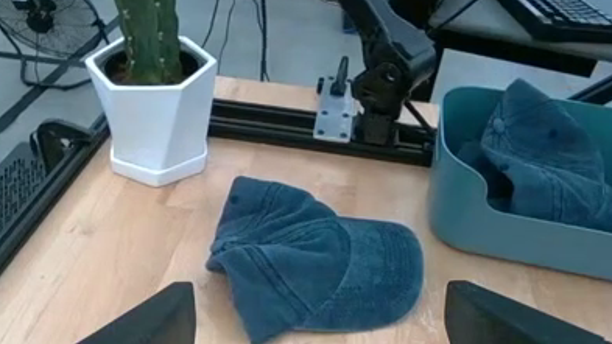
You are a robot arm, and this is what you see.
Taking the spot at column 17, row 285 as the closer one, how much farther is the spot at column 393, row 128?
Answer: 225 mm, approximately.
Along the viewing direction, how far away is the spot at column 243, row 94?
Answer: 806 mm.
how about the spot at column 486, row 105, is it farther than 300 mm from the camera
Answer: Yes
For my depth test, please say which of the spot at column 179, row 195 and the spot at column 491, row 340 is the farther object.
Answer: It would be the spot at column 179, row 195.
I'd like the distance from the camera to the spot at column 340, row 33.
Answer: The camera is 3083 mm from the spot at column 340, row 33.
